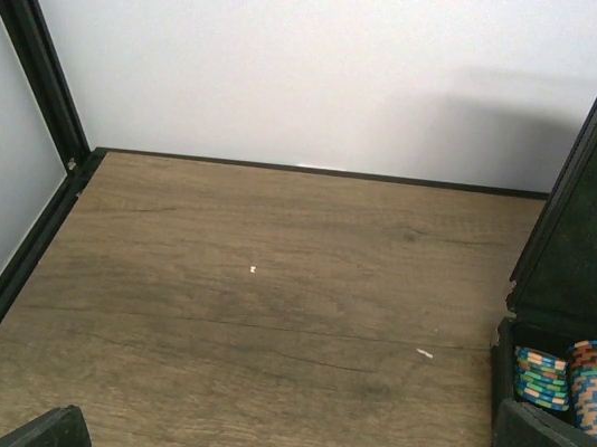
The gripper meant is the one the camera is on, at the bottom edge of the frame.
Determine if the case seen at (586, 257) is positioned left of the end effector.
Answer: No.
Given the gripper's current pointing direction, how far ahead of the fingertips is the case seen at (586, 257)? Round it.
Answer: 25 cm.
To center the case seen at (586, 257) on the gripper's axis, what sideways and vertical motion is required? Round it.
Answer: Right: 24 cm; down: 6 cm.
